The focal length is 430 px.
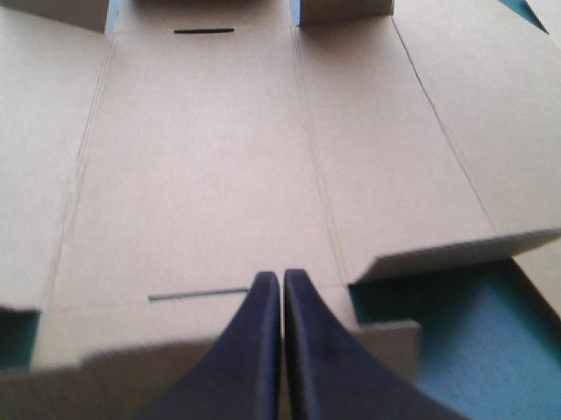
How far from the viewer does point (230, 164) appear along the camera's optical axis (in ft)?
1.07

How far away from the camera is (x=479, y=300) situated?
0.27 meters

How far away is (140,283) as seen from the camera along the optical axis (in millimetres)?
263

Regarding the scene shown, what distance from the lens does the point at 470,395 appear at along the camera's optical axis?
0.23 meters

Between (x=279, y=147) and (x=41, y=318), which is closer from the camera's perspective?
(x=41, y=318)

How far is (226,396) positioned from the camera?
64 millimetres

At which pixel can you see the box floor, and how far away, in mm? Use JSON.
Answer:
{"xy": [201, 157], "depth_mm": 331}

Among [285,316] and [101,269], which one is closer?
[285,316]

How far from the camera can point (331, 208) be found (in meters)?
0.31

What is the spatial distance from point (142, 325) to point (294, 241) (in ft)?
0.35

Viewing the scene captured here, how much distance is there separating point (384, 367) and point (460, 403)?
19.3 centimetres

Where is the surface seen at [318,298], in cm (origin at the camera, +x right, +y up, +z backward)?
(0.9, -2.5, -9.9)

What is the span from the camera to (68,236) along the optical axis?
282 mm

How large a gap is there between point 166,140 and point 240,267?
0.13m

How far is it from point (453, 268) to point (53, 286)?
24.6cm

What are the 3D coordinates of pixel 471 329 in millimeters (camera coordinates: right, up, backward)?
(113, -82, -254)

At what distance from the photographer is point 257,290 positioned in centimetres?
10.2

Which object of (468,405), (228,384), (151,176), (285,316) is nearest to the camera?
(228,384)
